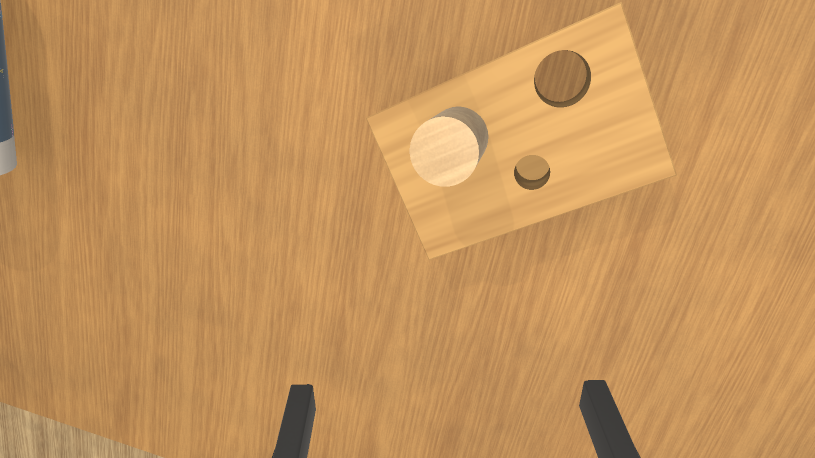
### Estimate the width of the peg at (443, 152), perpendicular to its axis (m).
roughly 0.02 m

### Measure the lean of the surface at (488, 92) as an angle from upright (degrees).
roughly 90°

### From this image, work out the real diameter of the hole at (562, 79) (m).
roughly 0.02 m

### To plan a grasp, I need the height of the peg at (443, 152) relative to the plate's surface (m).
roughly 0.03 m

